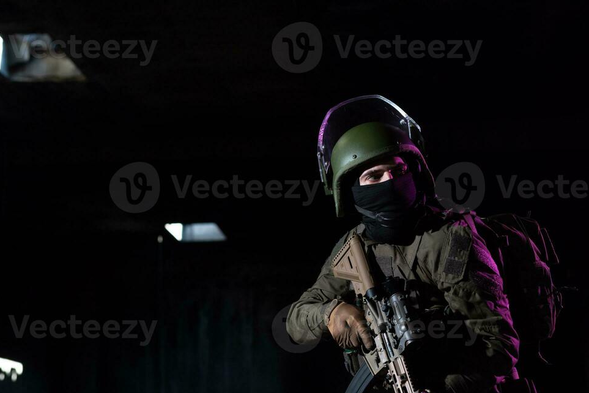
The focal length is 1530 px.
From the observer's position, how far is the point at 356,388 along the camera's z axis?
14.0ft

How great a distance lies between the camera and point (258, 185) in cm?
1284

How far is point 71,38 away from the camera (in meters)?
9.32

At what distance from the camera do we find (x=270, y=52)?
32.2 feet

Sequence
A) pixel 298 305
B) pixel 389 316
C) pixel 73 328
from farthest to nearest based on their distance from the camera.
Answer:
pixel 73 328 > pixel 298 305 > pixel 389 316

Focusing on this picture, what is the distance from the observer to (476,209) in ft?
40.4

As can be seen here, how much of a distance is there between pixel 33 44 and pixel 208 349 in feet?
15.7

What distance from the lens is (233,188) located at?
13.0m

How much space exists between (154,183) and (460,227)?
9072mm

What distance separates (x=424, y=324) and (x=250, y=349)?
9.88m

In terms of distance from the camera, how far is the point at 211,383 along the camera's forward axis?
13.7 meters

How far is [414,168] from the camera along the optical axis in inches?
185

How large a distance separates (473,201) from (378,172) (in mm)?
7794

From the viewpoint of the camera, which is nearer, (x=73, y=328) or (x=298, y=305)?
(x=298, y=305)

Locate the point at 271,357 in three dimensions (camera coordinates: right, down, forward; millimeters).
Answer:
(-200, 1428, 13526)

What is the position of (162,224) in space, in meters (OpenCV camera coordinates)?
(-1.17, 0.25, 13.52)

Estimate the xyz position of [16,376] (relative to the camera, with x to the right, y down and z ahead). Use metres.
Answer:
(-2.42, 1.56, 13.34)

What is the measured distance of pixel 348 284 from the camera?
187 inches

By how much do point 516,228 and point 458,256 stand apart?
0.63m

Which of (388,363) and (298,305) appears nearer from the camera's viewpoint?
(388,363)

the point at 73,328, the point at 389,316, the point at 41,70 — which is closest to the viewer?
the point at 389,316

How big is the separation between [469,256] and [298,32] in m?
5.38

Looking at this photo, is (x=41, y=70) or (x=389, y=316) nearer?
(x=389, y=316)
